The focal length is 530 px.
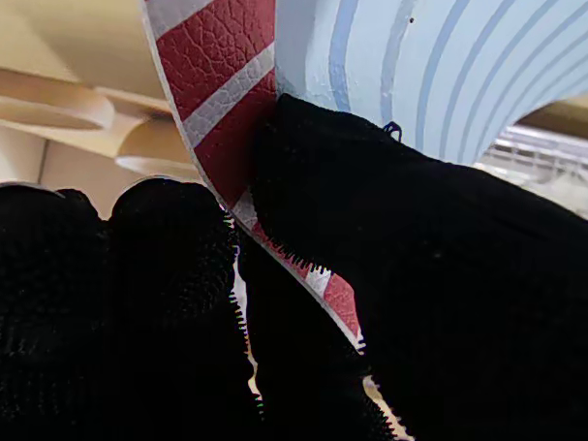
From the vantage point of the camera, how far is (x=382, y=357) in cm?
7.5

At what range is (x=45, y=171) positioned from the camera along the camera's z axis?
578mm

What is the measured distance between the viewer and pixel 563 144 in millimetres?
308

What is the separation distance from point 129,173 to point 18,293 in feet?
1.759

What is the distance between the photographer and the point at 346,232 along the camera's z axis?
0.271 feet

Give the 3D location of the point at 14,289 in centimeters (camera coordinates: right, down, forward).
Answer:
(-3.9, 1.0, 7.0)

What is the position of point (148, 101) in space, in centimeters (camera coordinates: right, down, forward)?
(-14.9, -12.1, 52.6)

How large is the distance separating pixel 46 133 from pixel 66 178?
0.181 ft

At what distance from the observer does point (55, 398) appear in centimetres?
7.7

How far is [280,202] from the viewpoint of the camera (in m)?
0.100

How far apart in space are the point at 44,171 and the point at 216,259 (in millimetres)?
560

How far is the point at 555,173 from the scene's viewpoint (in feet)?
1.059

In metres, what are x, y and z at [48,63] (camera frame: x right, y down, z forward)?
(-0.213, -0.136, 0.440)

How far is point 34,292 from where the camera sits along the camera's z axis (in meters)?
0.071

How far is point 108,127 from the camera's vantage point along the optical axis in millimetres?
522
